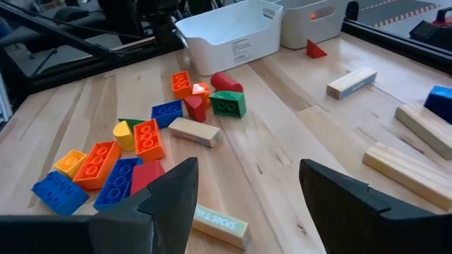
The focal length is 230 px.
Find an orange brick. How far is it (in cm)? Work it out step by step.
Location: (90, 178)
Opposite edges: (84, 188), (113, 141)
Apparent size = √((113 - 84)² + (188 - 141)²) = 55 px
Real size ≈ 6.9 cm
Depth = focal length · real size / apparent size = 230 · 6.9 / 55 = 28.9 cm
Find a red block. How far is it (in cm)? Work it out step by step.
Location: (148, 171)
Opposite edges: (131, 181), (159, 164)
Apparent size = √((159 - 131)² + (181 - 164)²) = 33 px
Real size ≈ 3.3 cm
Depth = focal length · real size / apparent size = 230 · 3.3 / 33 = 23.0 cm
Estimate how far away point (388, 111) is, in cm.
29.0
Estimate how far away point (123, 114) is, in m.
0.403
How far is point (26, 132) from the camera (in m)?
0.416
